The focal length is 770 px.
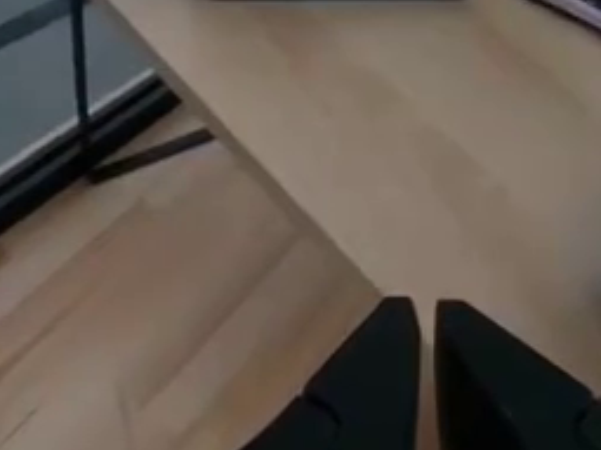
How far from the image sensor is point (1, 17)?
1.93 m

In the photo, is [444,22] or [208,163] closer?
[444,22]

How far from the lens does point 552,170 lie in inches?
12.36

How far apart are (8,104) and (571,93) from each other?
5.261 ft

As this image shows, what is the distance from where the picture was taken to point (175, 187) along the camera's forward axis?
477 mm

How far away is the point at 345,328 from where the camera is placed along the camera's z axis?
425 millimetres

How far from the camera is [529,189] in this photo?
305 mm

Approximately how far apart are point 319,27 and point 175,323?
0.17 meters

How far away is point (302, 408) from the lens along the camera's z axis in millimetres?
73

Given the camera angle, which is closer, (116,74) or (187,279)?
(187,279)

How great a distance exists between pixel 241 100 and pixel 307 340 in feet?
0.50

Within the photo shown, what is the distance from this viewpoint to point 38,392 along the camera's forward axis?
14.97 inches

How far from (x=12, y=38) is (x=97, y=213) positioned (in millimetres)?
1598

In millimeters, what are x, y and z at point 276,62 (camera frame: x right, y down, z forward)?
(-10, -72, 337)

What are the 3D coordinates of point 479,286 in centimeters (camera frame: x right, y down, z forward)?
(6.5, 2.2, 27.1)

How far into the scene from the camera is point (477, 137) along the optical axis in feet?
1.06

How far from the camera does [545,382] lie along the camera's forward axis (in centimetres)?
7.6

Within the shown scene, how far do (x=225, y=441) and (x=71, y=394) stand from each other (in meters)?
0.08

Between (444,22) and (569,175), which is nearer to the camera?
(569,175)

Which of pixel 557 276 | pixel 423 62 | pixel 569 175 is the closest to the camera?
pixel 557 276

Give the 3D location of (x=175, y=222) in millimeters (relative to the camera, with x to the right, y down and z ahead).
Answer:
(-73, -2, 459)

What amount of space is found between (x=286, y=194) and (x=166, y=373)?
150mm

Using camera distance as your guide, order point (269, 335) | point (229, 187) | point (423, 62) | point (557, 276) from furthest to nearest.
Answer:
point (229, 187)
point (269, 335)
point (423, 62)
point (557, 276)
